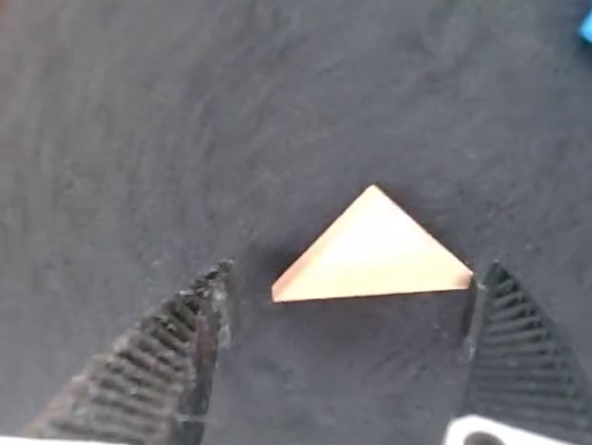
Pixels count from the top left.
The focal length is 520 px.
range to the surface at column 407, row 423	16 centimetres.
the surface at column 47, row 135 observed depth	11 centimetres.
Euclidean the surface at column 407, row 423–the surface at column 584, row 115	10 centimetres.
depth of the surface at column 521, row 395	9 centimetres.
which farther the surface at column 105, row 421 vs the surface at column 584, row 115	The surface at column 584, row 115.
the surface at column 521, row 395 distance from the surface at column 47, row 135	10 centimetres.
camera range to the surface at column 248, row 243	12 centimetres.
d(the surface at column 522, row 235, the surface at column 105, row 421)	10 centimetres.
